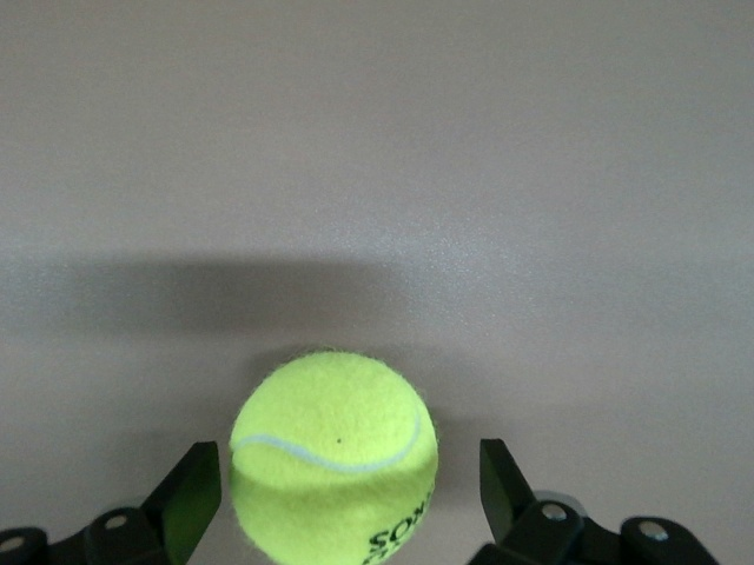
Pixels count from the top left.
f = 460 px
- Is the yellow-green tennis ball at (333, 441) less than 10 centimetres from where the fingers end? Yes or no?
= yes
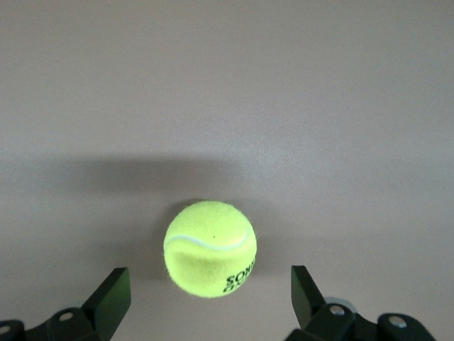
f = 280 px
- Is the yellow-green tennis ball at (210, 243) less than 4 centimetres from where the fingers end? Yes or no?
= yes
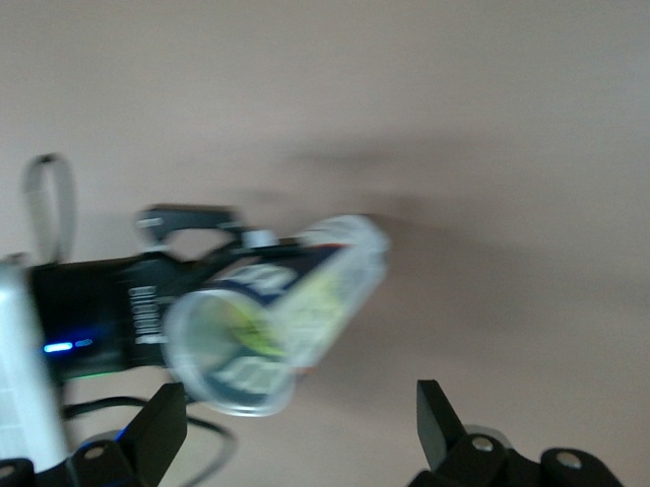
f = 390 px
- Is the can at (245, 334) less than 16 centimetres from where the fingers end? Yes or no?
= yes
